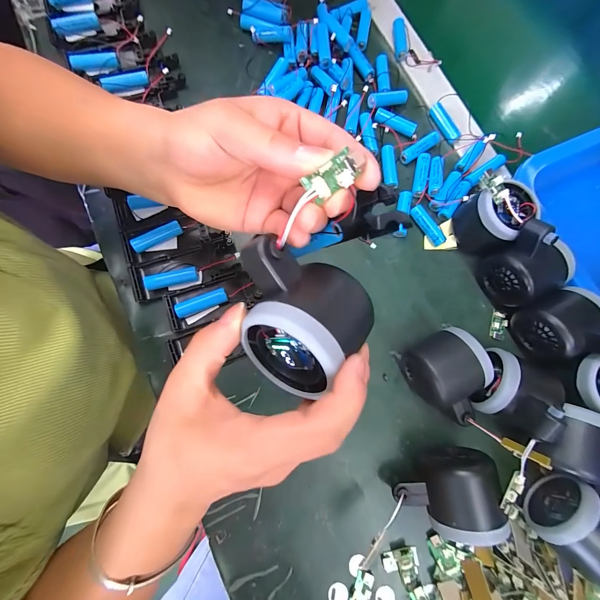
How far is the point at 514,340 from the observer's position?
11.70 inches

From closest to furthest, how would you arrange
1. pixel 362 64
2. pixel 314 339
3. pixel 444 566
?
pixel 314 339 → pixel 444 566 → pixel 362 64

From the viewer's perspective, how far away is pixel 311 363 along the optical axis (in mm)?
144

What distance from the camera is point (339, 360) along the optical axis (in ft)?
0.426

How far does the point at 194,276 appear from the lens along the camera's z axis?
0.286 meters

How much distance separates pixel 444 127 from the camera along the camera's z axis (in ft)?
1.109

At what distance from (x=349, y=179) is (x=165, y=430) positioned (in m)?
0.149

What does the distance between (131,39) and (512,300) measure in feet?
1.680

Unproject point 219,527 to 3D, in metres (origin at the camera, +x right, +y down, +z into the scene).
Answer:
(-0.070, 0.198, 0.252)

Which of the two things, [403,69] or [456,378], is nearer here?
[456,378]

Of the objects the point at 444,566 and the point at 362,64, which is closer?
the point at 444,566

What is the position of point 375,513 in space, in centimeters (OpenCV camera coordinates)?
(7.0, 19.5, 26.6)

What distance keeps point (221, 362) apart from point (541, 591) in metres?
0.305

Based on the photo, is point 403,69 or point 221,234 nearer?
point 221,234

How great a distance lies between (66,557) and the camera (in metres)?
0.199

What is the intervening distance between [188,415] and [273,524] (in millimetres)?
186

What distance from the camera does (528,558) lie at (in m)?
0.245

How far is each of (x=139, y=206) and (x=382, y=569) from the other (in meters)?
0.411

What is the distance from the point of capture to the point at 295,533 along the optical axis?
25.4 centimetres

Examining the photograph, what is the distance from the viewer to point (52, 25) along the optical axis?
0.336m

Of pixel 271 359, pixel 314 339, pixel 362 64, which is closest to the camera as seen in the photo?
pixel 314 339

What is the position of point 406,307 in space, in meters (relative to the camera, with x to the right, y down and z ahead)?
(0.111, 0.008, 0.302)

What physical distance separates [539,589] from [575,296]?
9.47 inches
